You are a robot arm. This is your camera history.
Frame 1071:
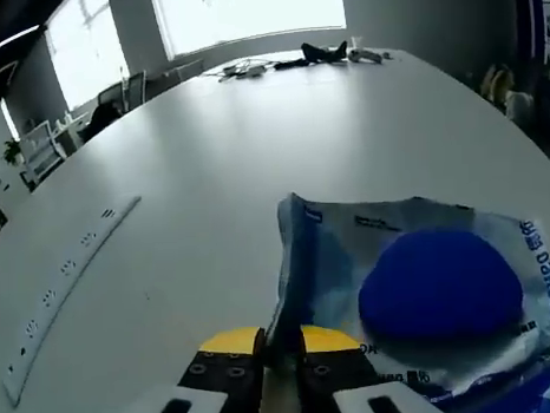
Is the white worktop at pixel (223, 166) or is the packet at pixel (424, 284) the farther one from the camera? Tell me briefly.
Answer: The white worktop is further away.
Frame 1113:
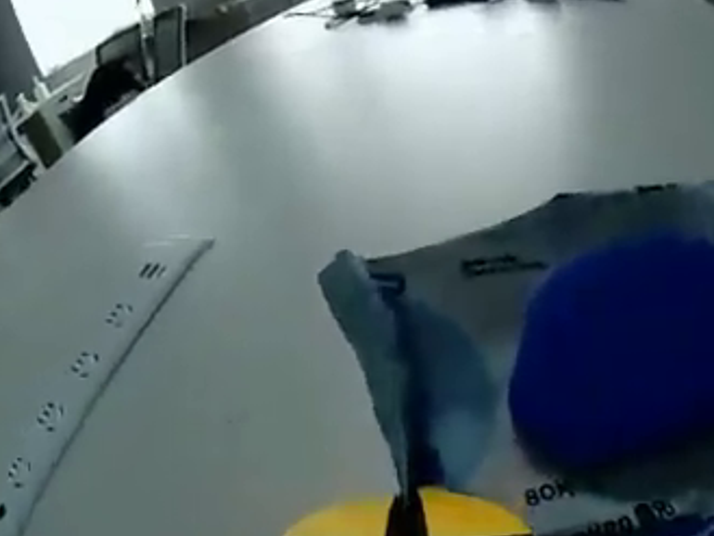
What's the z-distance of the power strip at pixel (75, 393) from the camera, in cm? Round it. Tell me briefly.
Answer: 24 cm from the camera.
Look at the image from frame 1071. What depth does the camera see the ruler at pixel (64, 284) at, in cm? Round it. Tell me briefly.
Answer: It's about 18 cm away.
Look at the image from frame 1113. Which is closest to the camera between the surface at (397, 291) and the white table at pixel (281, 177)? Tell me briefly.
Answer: The surface at (397, 291) is closer.
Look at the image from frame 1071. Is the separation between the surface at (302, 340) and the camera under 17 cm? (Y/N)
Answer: Y
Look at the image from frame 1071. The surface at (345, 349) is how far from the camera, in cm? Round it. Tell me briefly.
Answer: 8 cm.
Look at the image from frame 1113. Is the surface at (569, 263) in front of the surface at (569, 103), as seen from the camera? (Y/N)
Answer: Y
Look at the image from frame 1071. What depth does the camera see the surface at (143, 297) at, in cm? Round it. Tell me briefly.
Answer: Estimated at 16 cm.
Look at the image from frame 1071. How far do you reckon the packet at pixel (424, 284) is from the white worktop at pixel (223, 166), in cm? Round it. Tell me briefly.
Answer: Straight line: 24 cm.
